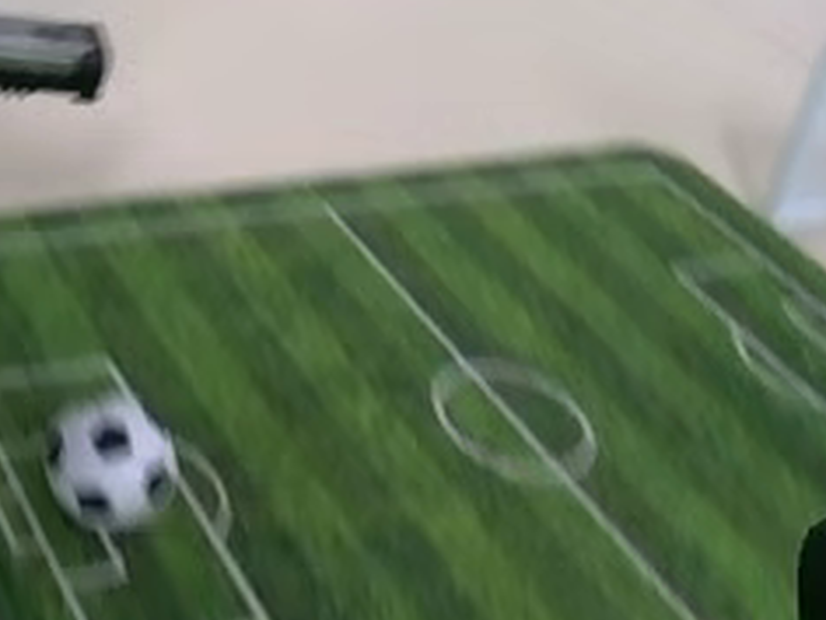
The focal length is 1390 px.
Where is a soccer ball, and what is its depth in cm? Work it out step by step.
Location: (113, 467)
Edge pixels: (112, 397), (112, 530)
Span in the image = 530 − 397 = 133 px
Physical span ≈ 2.4 cm
Depth = focal length × physical span / span in the image = 1390 × 2.4 / 133 = 25.1 cm
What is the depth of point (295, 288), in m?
0.316
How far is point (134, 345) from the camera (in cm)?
29.2
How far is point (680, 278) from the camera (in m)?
0.343
